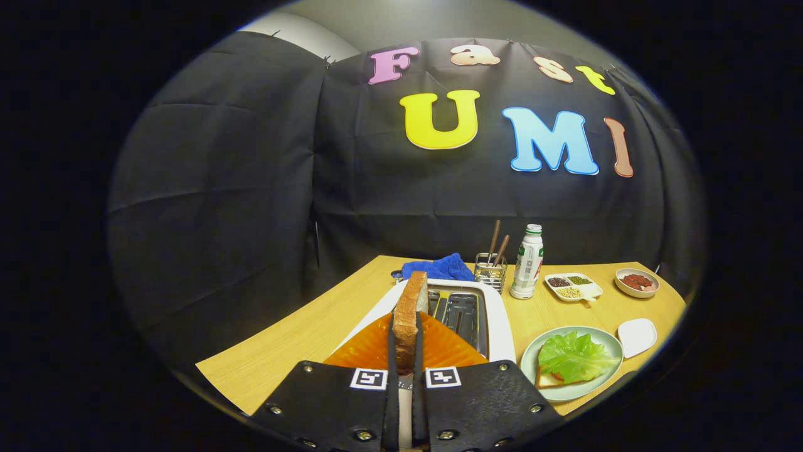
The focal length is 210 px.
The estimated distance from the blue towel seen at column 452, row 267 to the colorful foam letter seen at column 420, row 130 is 58.4 centimeters.
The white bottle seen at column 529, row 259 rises 19.4 centimeters from the table.
